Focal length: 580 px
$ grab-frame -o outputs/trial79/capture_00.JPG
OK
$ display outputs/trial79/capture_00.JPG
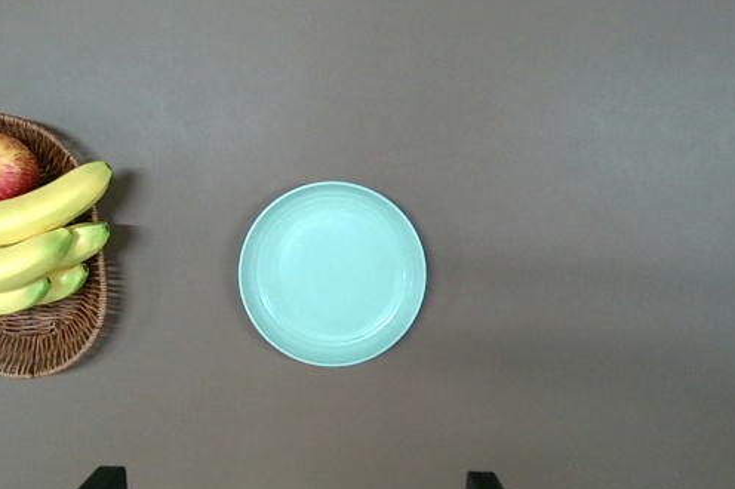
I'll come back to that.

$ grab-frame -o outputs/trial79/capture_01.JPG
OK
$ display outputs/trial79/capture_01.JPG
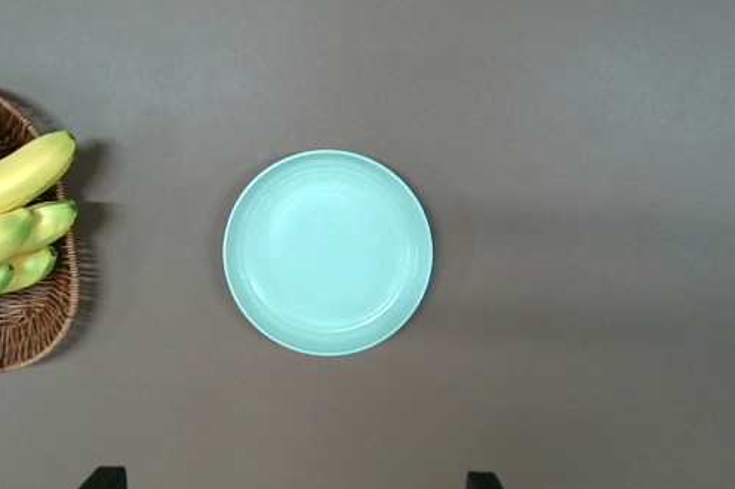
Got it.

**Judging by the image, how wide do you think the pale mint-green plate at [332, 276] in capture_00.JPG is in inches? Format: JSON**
{"result_in": 7.9}

